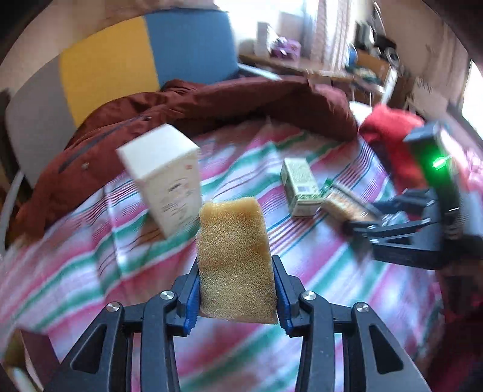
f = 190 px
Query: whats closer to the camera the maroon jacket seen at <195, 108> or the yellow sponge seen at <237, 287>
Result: the yellow sponge
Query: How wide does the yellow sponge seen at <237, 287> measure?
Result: 4.0 cm
